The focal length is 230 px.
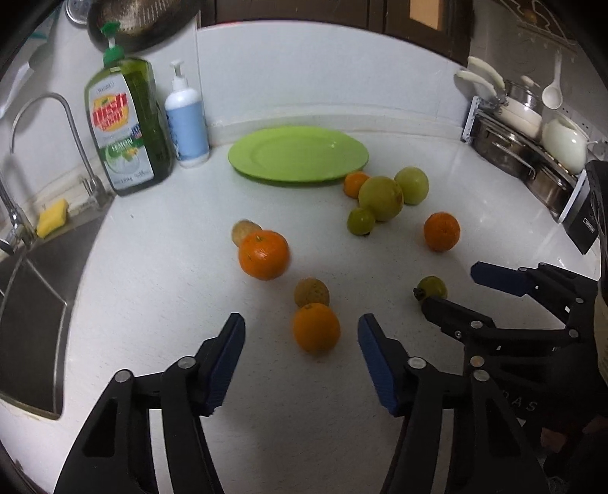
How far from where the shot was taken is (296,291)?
0.169 metres

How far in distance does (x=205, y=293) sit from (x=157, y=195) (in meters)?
0.208

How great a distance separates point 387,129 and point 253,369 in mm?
564

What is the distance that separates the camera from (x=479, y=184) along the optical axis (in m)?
0.351

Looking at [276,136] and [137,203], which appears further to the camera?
[276,136]

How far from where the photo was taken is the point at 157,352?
0.148 metres

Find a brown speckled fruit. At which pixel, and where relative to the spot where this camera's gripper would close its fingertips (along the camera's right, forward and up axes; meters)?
(312, 292), offset (0.008, 0.034, 0.011)

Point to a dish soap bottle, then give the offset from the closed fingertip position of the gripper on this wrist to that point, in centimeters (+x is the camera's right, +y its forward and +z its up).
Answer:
(127, 125), offset (-24.1, 8.8, 21.9)

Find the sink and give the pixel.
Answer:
(27,304)

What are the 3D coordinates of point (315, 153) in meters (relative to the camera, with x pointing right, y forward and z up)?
(0.024, 0.357, 0.171)

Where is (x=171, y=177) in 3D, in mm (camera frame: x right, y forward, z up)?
(-212, 326, 133)

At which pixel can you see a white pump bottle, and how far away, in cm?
(187,122), 28.1 cm

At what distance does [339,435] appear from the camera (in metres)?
0.117

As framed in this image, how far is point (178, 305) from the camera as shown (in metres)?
0.178

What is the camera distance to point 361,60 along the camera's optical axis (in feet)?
1.135

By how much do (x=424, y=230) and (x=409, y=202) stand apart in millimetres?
65

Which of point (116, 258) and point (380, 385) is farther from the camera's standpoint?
point (116, 258)

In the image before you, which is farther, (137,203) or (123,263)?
(137,203)

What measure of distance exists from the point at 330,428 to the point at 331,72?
1.776 ft

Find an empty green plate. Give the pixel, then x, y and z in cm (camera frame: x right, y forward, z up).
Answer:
(298,154), at (-0.4, 35.4, 16.8)

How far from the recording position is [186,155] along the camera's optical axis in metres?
0.322

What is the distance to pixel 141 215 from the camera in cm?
26.1
